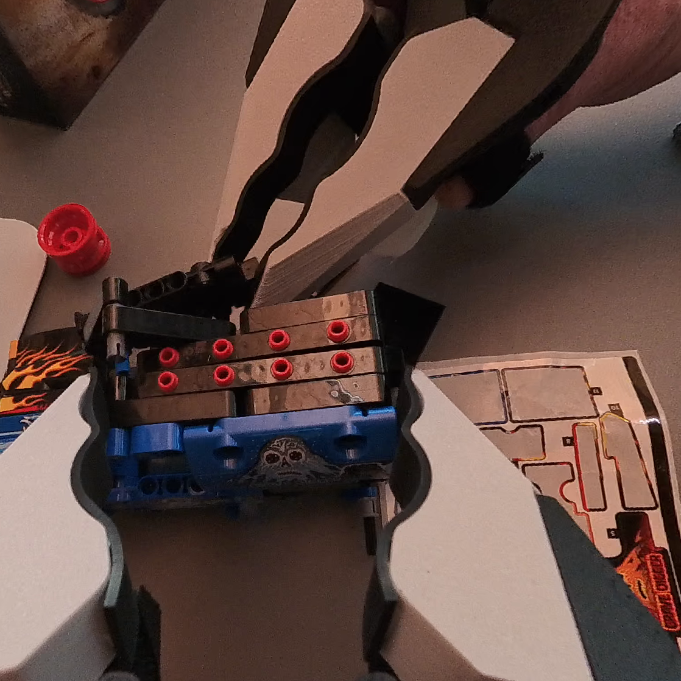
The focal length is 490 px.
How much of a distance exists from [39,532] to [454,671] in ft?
0.212

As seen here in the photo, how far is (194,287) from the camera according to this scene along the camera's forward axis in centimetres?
15.8

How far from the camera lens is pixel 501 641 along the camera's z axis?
6.4cm

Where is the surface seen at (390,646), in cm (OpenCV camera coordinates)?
(0.7, 4.4, 6.6)

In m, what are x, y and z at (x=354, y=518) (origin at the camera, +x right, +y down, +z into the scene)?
(0.004, 0.074, 0.197)

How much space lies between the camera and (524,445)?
0.211m

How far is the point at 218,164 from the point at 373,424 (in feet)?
0.677

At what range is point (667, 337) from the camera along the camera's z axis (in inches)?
9.11

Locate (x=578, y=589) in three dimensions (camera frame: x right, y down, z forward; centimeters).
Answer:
(3.4, 3.7, 7.4)

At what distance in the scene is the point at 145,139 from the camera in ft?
0.947

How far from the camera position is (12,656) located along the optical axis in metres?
0.050

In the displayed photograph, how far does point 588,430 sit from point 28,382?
0.703ft

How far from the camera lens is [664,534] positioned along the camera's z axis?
0.197 metres

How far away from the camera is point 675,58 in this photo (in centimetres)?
19.5

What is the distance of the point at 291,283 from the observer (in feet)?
0.537
